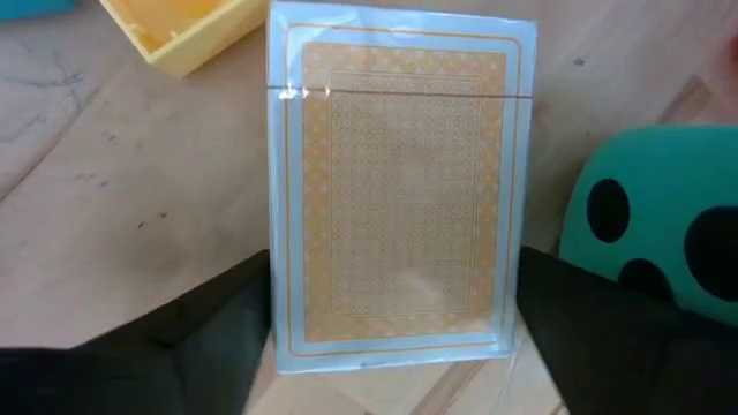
### Does the camera see point (544, 251) at a greater distance than point (644, 397)? Answer yes or no.
yes

### Is point (483, 393) located more distant from the camera compared to point (104, 20)? Answer yes or no.
yes

### Please report the distance between the lens and point (245, 289). Measure in mm. No need to be exact.
82

